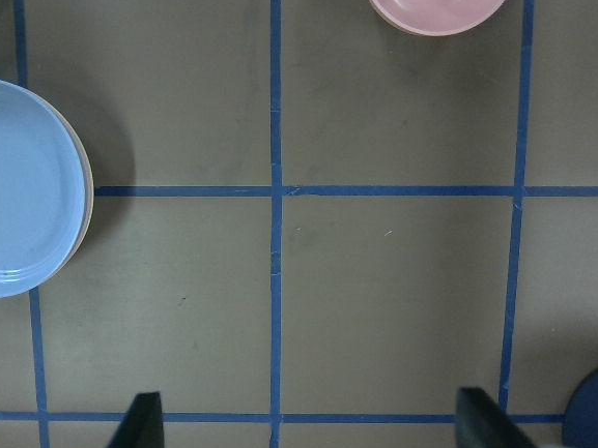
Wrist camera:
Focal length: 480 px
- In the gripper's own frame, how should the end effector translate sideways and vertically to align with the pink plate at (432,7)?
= Right by 0.136 m and up by 0.227 m.
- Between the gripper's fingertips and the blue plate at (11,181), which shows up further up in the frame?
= The blue plate at (11,181).
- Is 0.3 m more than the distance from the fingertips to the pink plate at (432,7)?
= No.
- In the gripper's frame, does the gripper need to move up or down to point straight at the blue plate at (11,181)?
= Up.
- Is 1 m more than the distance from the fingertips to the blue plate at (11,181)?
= Yes.
